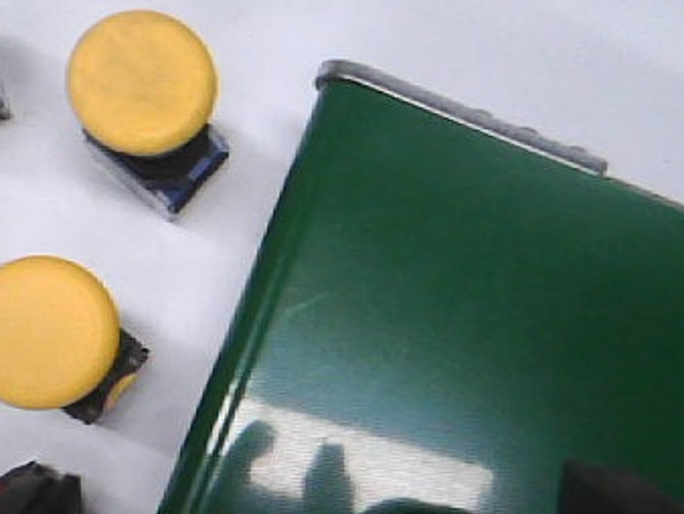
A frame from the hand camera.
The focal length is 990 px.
the yellow button at (140, 77) depth - 255 mm.
the yellow button at (140, 77) width across - 38 mm.
